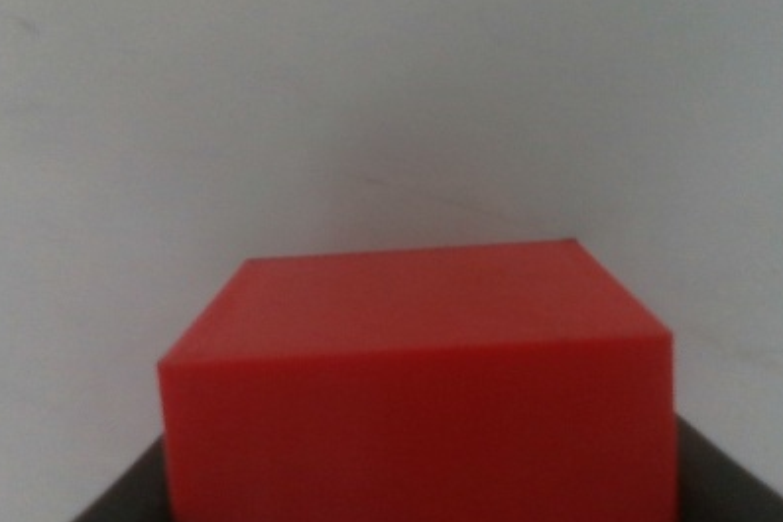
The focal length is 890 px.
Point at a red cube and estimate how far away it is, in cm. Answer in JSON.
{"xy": [418, 392], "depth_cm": 9.0}
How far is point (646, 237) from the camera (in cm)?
15.5
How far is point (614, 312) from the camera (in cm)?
10.6
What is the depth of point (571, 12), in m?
0.149
